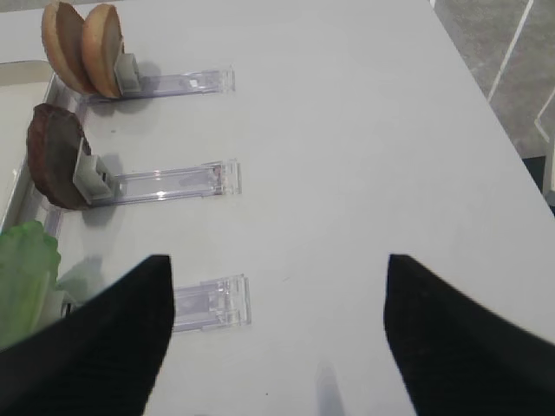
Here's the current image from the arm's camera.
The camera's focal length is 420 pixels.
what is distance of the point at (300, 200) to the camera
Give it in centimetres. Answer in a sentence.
Relative to the camera, the point at (300, 200) sits at a depth of 37.2 centimetres.
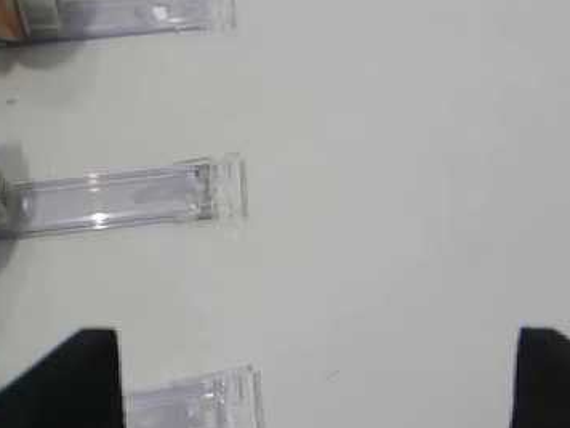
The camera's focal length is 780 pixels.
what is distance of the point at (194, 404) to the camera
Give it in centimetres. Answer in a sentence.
Relative to the camera, the point at (194, 404) sits at a depth of 31.8 centimetres.
